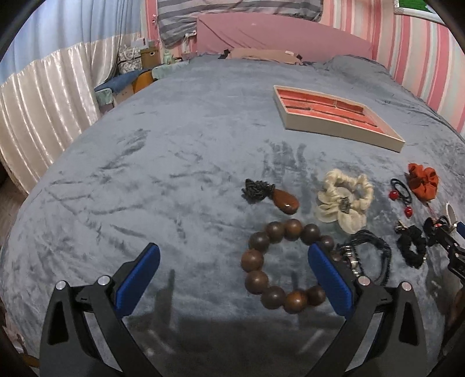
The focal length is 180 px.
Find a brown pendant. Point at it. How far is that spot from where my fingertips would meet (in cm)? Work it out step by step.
Where the fingertips would meet: at (232, 236), depth ~ 13.1 cm
Brown pendant: at (286, 202), depth ~ 19.2 cm
Ahead = object depth - fingertip depth = 19.2 - 13.1 = 6.1 cm
Right of the fingertips ~ 5.9 cm
Down from the fingertips ~ -2.1 cm
Total distance = sqrt(ahead**2 + right**2 + down**2) = sqrt(6.1**2 + 5.9**2 + (-2.1)**2) = 8.7 cm
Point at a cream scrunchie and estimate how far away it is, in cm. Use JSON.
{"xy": [339, 206], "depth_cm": 17.6}
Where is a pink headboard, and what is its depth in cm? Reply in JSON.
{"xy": [309, 45], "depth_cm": 126.3}
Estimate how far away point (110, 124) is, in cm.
36.5
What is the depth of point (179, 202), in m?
0.20
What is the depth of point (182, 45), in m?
1.49
